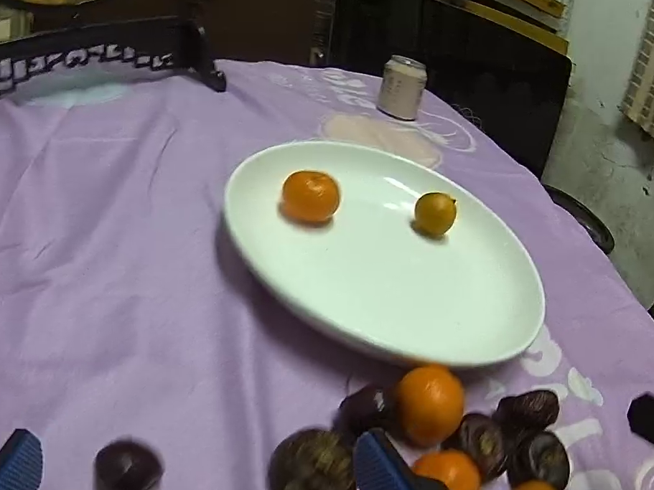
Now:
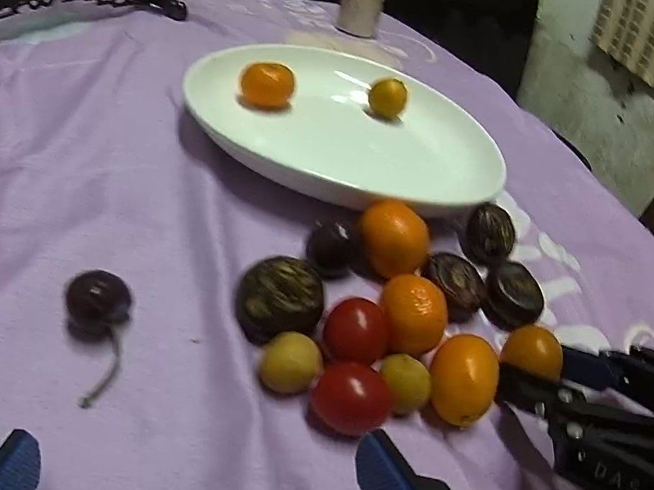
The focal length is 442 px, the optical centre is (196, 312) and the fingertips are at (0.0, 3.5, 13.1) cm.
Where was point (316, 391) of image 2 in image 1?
out of view
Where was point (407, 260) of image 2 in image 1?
[441, 432]
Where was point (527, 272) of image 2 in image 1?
[556, 439]
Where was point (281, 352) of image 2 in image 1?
out of view
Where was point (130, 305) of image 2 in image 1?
[160, 474]
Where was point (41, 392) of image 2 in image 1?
out of view
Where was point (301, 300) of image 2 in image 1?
[336, 485]
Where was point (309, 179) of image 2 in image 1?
[350, 336]
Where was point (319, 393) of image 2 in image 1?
out of view
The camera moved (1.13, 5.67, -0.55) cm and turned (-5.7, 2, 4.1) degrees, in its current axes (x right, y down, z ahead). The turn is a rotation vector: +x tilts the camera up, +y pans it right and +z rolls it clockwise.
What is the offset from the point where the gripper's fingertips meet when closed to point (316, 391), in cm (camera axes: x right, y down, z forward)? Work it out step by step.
In image 1: out of view, so can't triangulate
Depth by eye ≈ 16.5 cm
Right of the camera ≈ 4.7 cm
Down from the camera ≈ 3.1 cm
From the fingertips = (right, down, depth) - fingertips = (4.7, 3.1, 16.5) - (0.0, 3.5, 13.1) = (4.7, -0.4, 3.4) cm
Is that point where the fingertips would close? no
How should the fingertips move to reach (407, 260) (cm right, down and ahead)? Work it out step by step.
In image 1: (441, 432)
Lens distortion: too large to triangulate
Depth by eye ≈ 20.3 cm
Right of the camera ≈ 10.6 cm
Down from the camera ≈ -2.6 cm
From the fingertips = (right, down, depth) - fingertips = (10.6, -2.6, 20.3) - (0.0, 3.5, 13.1) = (10.6, -6.1, 7.2) cm
Is that point where the fingertips would close? no
